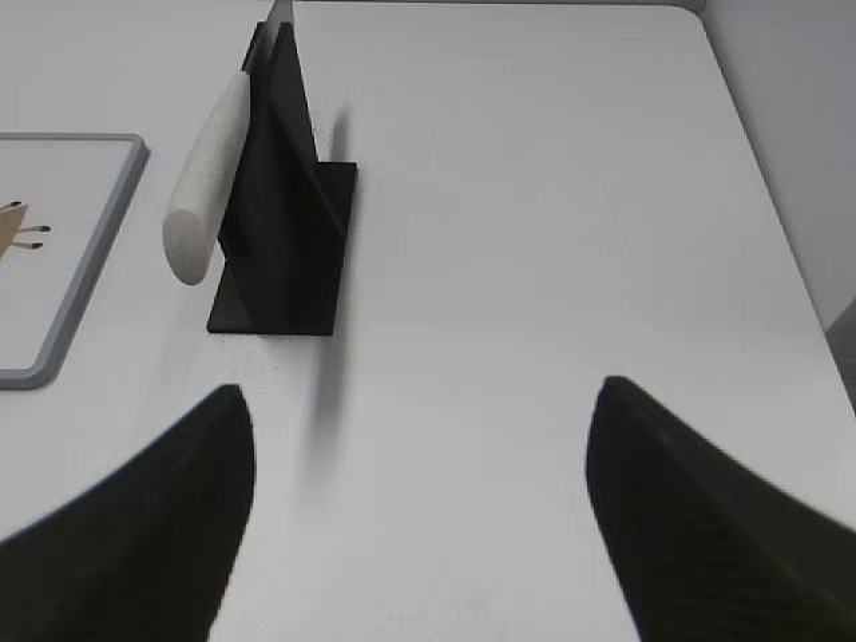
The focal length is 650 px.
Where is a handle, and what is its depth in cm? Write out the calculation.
Position in the image: (205, 181)
Opposite edges: (182, 168), (233, 183)
Size in pixels = √((233 - 182)² + (183 - 168)²) = 53 px
Real size ≈ 2.5 cm
Depth = focal length · real size / size in pixels = 650 · 2.5 / 53 = 30.7 cm
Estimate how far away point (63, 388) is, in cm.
39.1
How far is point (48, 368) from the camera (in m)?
0.392
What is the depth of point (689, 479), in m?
0.084
